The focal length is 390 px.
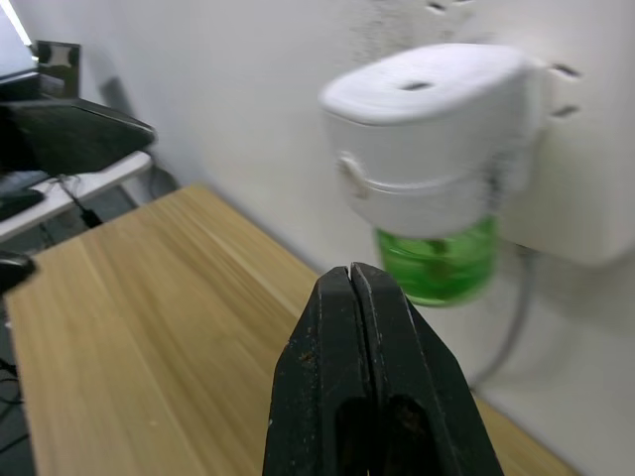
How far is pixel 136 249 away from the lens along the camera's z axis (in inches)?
20.52

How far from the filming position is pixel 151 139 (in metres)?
0.141

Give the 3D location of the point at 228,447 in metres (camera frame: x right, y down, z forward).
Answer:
(-0.069, 0.167, 0.299)

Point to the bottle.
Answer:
[438,263]

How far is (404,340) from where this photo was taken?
6.8 centimetres

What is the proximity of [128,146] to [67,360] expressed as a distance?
347 millimetres

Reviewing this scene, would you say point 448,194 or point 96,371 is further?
point 96,371

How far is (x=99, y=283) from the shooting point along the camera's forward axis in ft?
1.554

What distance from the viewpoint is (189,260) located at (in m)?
0.487

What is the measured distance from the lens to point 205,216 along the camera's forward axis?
1.833 feet

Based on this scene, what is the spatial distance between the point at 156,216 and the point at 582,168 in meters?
0.559

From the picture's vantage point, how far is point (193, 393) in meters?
0.340

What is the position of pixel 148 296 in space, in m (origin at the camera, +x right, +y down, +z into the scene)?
(-0.195, 0.072, 0.446)

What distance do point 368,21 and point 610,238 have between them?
15.6cm

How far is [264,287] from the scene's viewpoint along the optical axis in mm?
428

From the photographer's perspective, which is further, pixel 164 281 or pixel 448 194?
pixel 164 281

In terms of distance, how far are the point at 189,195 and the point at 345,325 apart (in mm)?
584

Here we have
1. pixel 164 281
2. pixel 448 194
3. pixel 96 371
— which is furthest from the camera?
pixel 164 281
